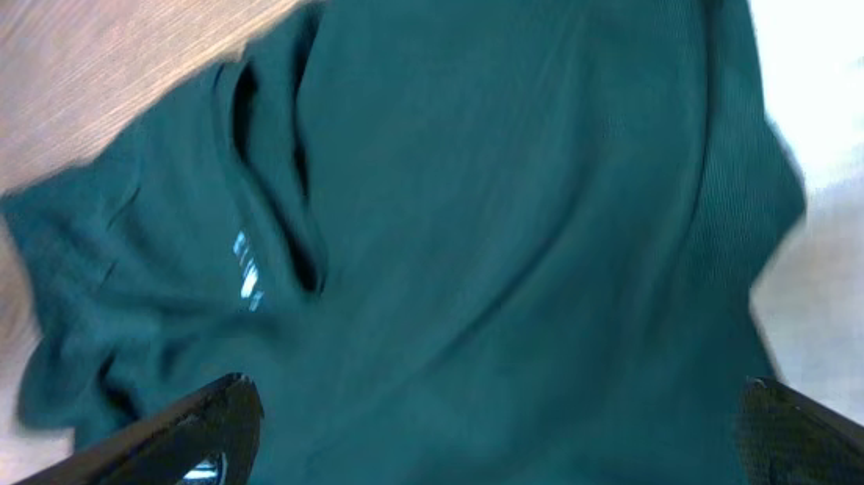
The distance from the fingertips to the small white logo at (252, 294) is 25.4 centimetres.
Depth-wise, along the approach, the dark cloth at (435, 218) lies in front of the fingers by 15.7 centimetres.
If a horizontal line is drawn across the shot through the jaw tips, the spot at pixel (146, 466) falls below it.
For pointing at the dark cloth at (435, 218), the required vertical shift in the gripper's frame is down.
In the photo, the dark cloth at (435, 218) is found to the left of the gripper.
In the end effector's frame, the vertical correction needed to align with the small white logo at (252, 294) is 9.7 centimetres down.
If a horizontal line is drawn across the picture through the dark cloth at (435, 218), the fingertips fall below it.
